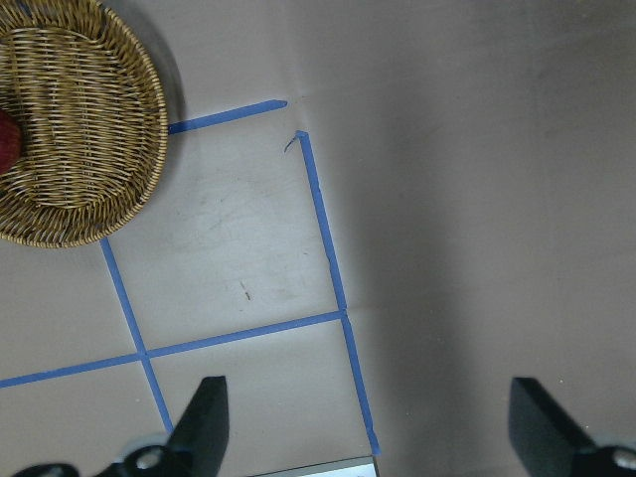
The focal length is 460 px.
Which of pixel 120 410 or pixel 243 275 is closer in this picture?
pixel 243 275

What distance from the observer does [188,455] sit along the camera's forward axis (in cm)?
11.2

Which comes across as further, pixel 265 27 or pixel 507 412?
pixel 507 412

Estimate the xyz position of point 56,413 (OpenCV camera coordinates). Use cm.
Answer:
(-31.1, 20.4, 54.0)

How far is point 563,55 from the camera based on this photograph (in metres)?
0.450

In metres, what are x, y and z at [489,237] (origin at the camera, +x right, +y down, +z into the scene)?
(0.179, -0.003, 0.491)

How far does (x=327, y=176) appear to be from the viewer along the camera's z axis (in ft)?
1.565

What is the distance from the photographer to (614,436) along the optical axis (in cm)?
54.7

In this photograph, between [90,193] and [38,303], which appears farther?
[38,303]

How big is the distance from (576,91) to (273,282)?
1.199 feet

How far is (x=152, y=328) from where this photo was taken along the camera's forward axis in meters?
0.516

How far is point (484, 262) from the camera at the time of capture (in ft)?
1.632

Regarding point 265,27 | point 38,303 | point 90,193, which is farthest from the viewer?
point 38,303

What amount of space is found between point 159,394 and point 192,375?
0.046m

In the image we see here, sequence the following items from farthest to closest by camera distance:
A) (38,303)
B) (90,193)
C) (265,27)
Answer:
(38,303), (90,193), (265,27)

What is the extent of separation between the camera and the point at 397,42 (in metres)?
0.447

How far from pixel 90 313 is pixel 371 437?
35.2 centimetres

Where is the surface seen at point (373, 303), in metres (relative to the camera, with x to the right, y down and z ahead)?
(0.058, 0.070, 0.509)

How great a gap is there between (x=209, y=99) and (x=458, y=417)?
1.477 ft

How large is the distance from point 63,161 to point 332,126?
0.904 ft

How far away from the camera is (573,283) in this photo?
1.650 ft

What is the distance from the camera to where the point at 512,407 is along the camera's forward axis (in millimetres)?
145

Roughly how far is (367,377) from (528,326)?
0.189 m
